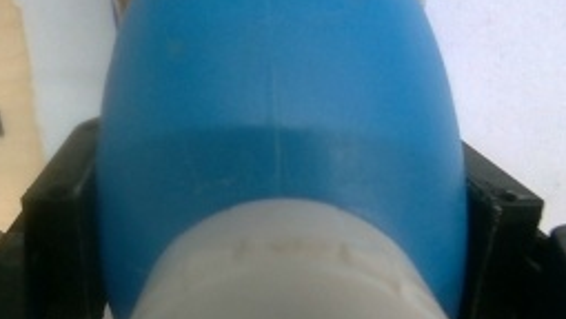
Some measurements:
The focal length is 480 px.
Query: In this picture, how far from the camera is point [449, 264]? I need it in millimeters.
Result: 80 mm.
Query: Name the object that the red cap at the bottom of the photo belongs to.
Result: The cap is whitish, not red; it seems to be a bottle's.
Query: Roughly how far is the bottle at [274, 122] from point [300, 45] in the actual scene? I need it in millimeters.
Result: 13 mm.
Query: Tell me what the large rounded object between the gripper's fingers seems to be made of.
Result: It seems to be made of smooth plastic.
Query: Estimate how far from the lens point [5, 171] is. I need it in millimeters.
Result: 370 mm.
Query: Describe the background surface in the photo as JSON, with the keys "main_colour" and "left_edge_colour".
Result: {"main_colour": "white", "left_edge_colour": "tan"}
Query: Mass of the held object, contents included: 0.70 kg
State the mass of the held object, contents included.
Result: The held object has a mass of 0.70 kg, contents included.
